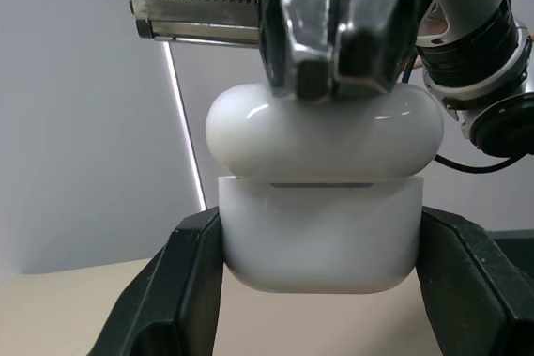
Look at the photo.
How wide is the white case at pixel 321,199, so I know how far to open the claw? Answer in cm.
4.7 centimeters
